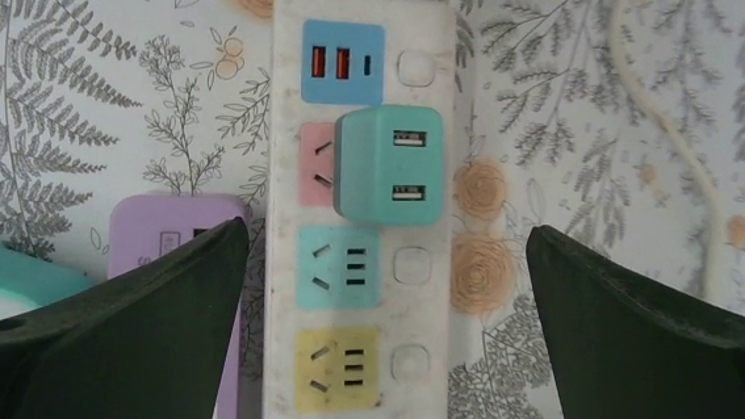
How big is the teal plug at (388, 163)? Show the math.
True size ~ 3.9 cm
Edge pixels: (388, 105), (388, 225)
Apparent size = 225 - 105 = 120 px
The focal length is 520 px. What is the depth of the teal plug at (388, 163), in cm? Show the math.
Depth = focal length * true size / apparent size = 520 * 3.9 / 120 = 16.9 cm
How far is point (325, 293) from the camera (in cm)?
21.1
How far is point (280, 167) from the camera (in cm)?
20.8
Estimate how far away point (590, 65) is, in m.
0.275
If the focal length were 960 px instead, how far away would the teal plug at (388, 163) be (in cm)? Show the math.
Depth = focal length * true size / apparent size = 960 * 3.9 / 120 = 31.2 cm
